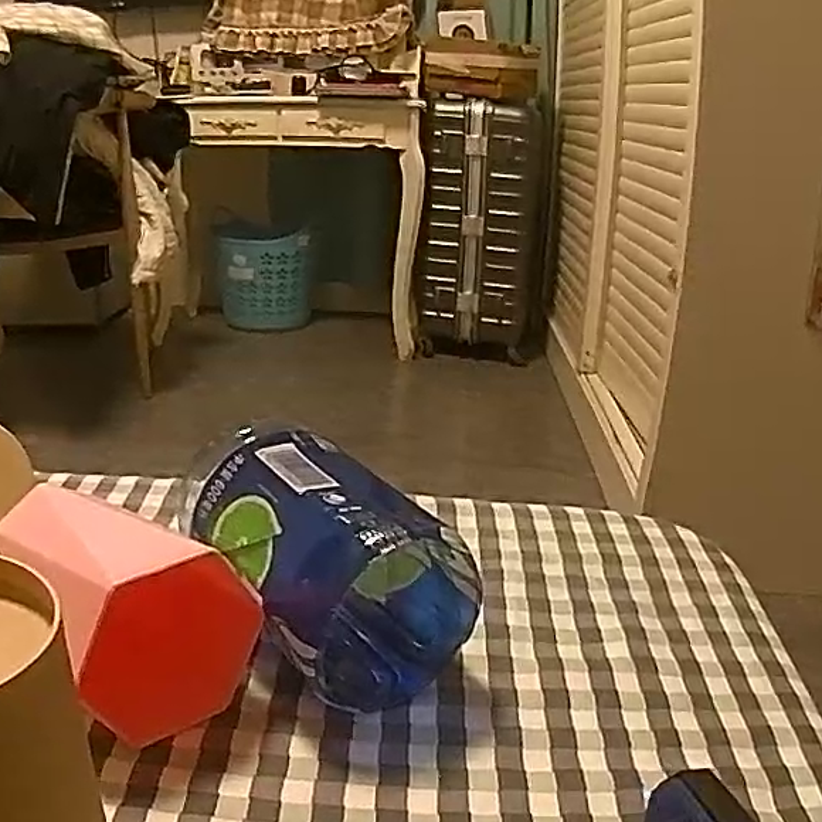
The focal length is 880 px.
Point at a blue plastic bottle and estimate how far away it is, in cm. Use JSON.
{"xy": [367, 590], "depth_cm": 25.6}
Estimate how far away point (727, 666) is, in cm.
30.0
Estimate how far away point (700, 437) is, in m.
1.152
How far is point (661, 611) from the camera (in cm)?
33.3
